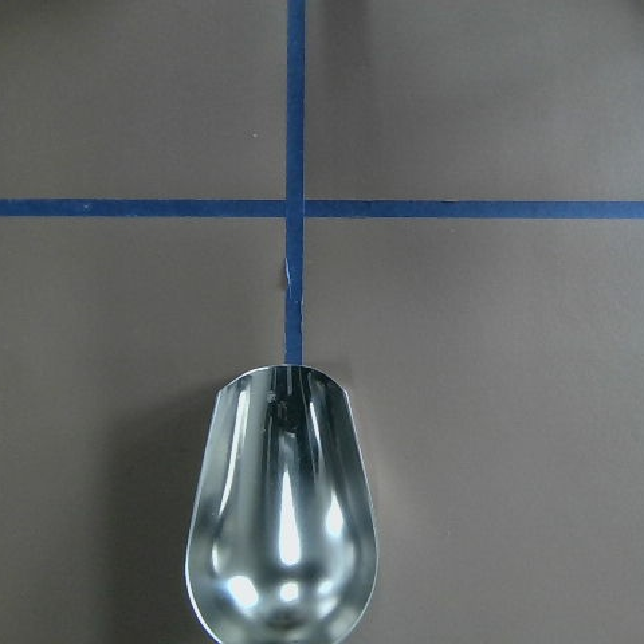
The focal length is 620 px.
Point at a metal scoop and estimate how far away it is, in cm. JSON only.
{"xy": [282, 557], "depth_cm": 32.9}
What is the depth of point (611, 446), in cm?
35.7
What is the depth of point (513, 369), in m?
0.357
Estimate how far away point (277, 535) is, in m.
0.330
